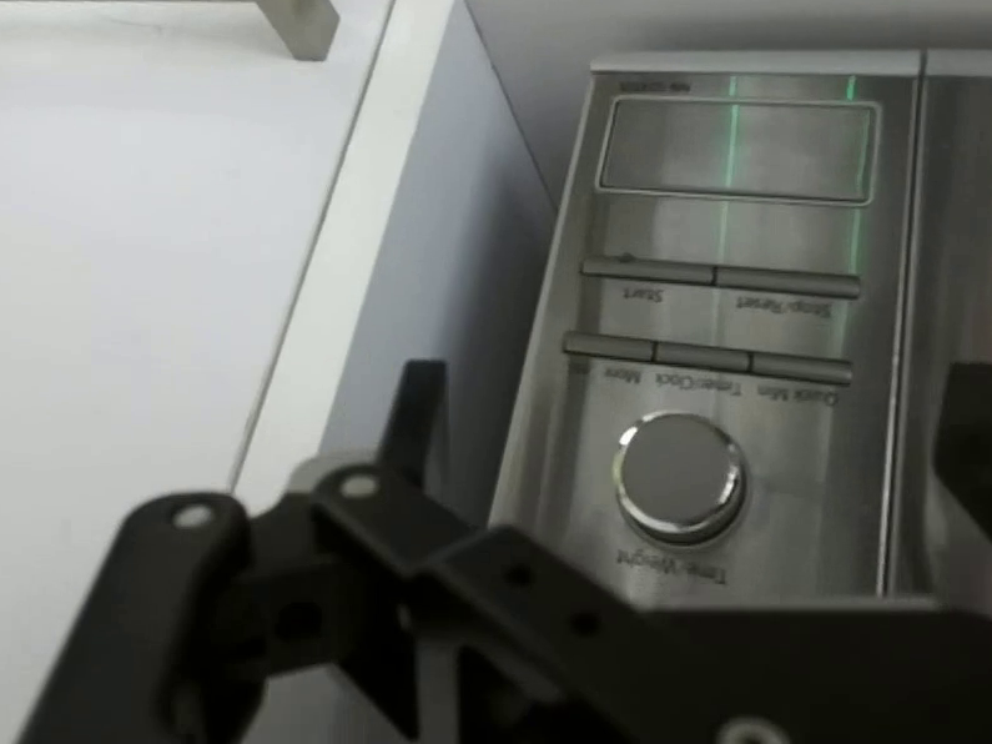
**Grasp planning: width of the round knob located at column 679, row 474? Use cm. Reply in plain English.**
The span of the round knob located at column 679, row 474 from edge to edge is 2.9cm.

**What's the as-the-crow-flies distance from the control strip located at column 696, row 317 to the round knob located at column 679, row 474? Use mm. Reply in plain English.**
The estimated distance from the round knob located at column 679, row 474 to the control strip located at column 696, row 317 is 46mm.

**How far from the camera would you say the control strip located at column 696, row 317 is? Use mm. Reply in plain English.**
Along the camera's viewing axis, the control strip located at column 696, row 317 is 230mm out.

